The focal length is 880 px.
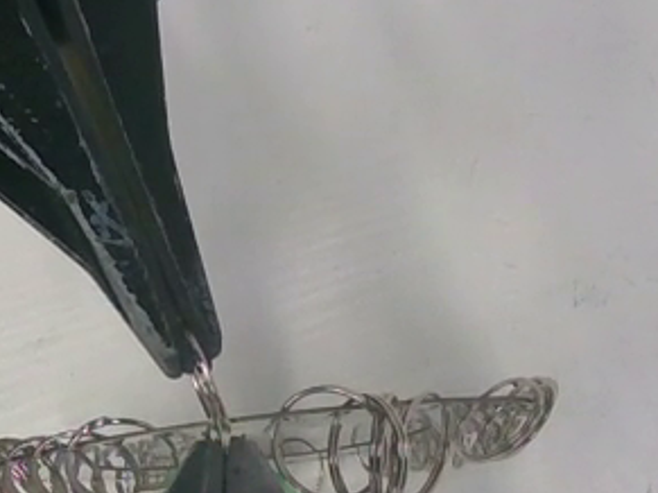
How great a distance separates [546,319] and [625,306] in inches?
1.02

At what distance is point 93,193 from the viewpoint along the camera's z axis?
0.14 m

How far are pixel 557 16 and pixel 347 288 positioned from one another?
12.5 centimetres

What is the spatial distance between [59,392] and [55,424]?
1.1 centimetres

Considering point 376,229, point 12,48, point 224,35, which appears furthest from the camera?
point 224,35

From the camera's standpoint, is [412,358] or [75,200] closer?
[75,200]

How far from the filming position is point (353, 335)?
0.30 metres

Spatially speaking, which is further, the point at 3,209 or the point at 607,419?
the point at 3,209

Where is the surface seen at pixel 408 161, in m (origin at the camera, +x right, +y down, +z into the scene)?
(0.027, -0.029, 0.325)

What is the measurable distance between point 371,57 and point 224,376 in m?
0.13

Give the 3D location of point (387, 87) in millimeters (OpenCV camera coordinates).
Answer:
(20, -57, 335)

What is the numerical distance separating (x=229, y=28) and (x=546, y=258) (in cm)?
14.6

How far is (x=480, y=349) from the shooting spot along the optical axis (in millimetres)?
301

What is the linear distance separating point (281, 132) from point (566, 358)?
0.421ft

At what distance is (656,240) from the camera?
0.31 metres

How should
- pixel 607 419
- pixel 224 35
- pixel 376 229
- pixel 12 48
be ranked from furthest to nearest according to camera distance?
pixel 224 35 → pixel 376 229 → pixel 607 419 → pixel 12 48

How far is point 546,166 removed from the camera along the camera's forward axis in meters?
0.32

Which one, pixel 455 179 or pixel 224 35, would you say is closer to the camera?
pixel 455 179

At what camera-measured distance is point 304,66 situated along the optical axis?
0.34 metres

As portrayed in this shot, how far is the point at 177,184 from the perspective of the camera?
0.15 metres

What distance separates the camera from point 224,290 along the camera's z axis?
31.3 centimetres

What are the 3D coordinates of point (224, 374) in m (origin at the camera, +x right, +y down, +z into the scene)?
(-0.036, 0.044, 0.302)

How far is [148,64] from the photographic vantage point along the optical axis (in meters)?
0.14
